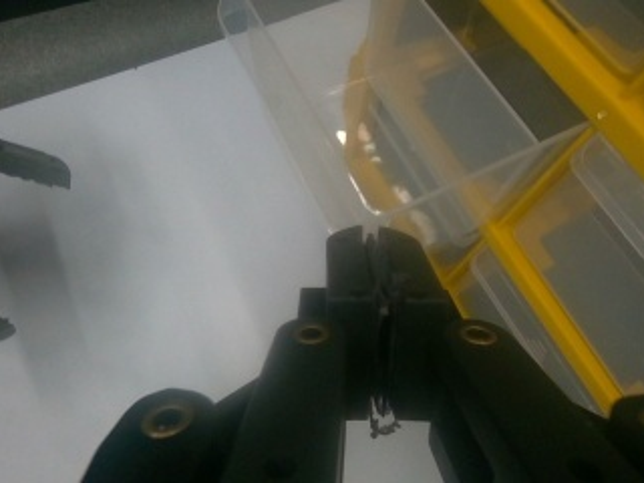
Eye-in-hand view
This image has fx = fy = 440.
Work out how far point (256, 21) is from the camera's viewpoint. Around 6.7 inches.
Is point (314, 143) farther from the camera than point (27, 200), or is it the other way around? Point (27, 200).
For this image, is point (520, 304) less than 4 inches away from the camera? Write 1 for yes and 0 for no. 0
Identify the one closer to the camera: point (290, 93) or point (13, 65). Point (290, 93).
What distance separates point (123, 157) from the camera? Around 14.6 inches.
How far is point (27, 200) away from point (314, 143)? Around 12.3 inches.
